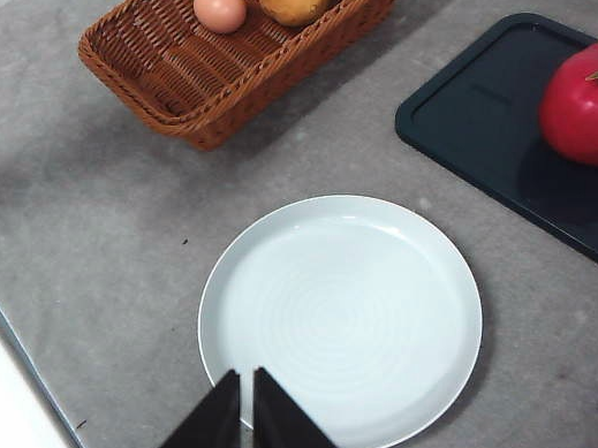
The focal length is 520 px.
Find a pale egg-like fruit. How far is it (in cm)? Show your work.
Location: (220, 7)
Edge pixels: (194, 10), (247, 10)
Apparent size = 247 − 194 = 53 px
Actual size ≈ 5.1 cm
Distance = focal length × actual size ÷ apparent size = 520 × 5.1 ÷ 53 = 50.0 cm
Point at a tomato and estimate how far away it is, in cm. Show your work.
Location: (575, 101)
Edge pixels: (570, 57), (570, 159)
Apparent size = 159 − 57 = 102 px
Actual size ≈ 6.5 cm
Distance = focal length × actual size ÷ apparent size = 520 × 6.5 ÷ 102 = 33.1 cm
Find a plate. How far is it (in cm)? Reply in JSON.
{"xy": [339, 320], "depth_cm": 35.5}
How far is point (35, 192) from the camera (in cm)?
49.7
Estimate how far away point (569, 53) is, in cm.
41.3
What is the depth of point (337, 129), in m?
0.440
